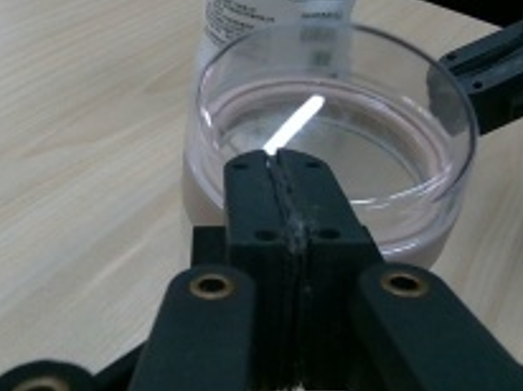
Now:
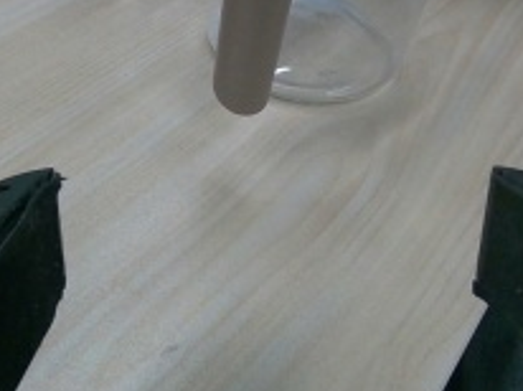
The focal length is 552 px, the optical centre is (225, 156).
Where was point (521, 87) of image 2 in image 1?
hidden
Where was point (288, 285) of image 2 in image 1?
out of view
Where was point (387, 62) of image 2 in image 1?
hidden
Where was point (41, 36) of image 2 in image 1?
[1, 347]
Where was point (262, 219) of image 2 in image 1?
out of view
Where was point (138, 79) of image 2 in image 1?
out of view
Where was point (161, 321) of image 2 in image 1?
out of view
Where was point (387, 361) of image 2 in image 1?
out of view
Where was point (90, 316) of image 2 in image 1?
out of view
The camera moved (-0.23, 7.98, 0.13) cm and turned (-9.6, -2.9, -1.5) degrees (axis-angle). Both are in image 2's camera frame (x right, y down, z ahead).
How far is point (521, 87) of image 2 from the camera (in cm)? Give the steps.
Match in image 1: hidden, so can't triangulate
Estimated depth ≈ 22.3 cm
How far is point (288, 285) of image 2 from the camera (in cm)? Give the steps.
Match in image 1: out of view, so can't triangulate
Estimated depth ≈ 15.2 cm
